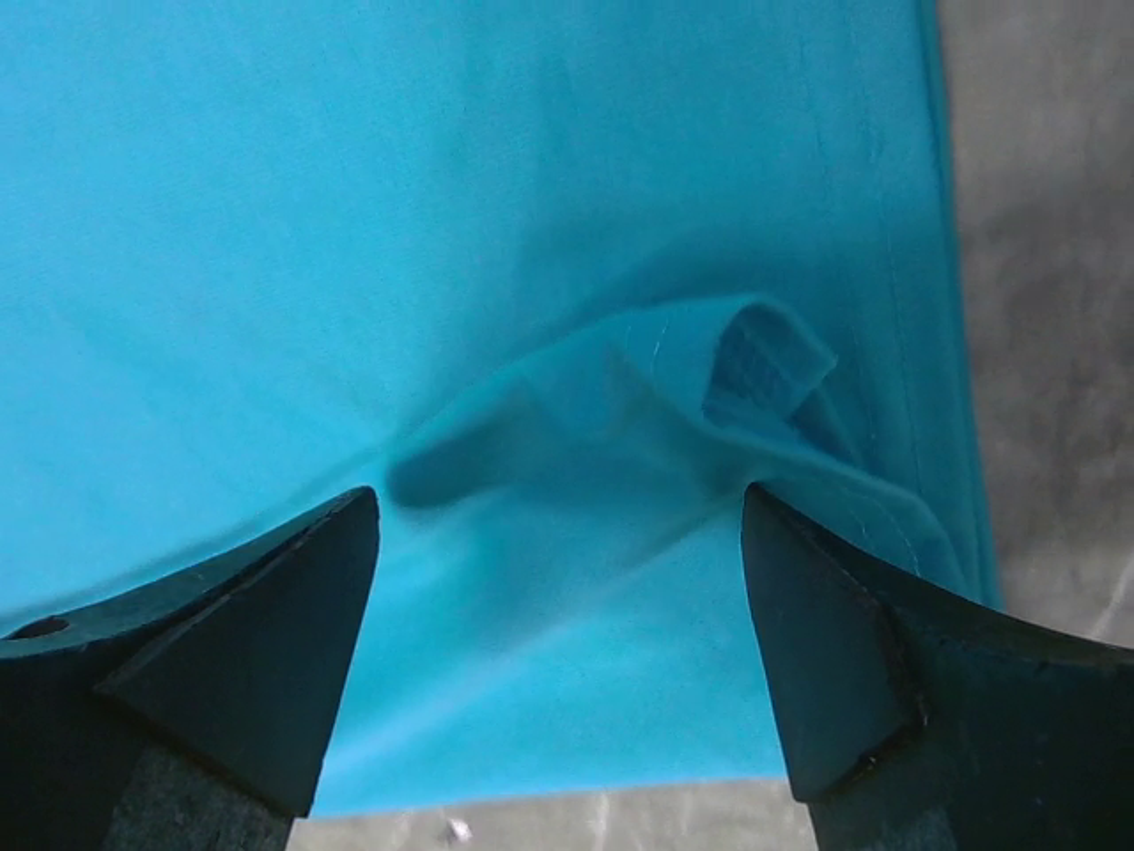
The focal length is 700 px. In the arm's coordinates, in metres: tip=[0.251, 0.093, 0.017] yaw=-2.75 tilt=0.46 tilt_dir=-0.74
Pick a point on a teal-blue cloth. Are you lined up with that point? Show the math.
Teal-blue cloth: pixel (557, 273)
Where the gripper would land: (564, 492)
Offset right in the picture ≈ -0.001 m
Offset up in the picture ≈ 0.049 m
Picture right, in the arm's axes = (cos(yaw), sin(yaw)) = (cos(-2.75), sin(-2.75)) = (-0.924, -0.382)
Picture up, in the arm's axes = (-sin(yaw), cos(yaw)) = (0.382, -0.924)
Move = offset right × picture right + offset up × picture up = -0.001 × (-0.924, -0.382) + 0.049 × (0.382, -0.924) = (0.020, -0.045) m
Goal = tip + move = (0.251, 0.093) + (0.020, -0.045) = (0.271, 0.048) m
Distance to move = √(0.020² + (-0.045)²) = 0.049 m
Lined up (within 0.02 m)? 0.049 ≥ 0.02, so no
